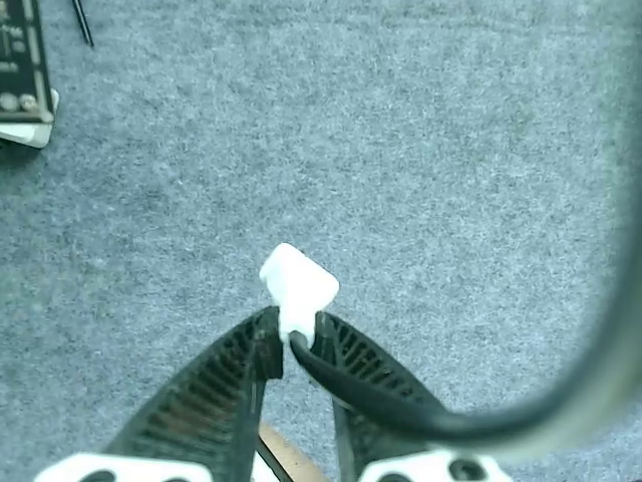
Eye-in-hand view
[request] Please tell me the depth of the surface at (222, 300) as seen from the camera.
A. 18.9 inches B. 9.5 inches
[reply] B.
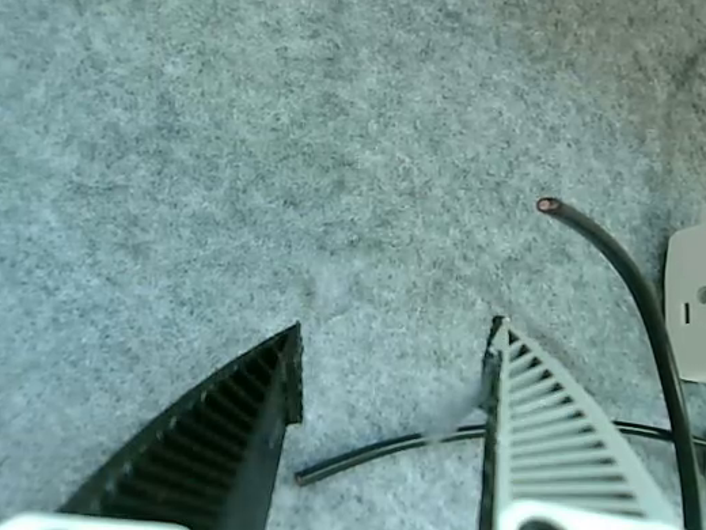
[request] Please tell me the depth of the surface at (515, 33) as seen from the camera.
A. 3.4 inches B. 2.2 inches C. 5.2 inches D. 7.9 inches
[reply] D.
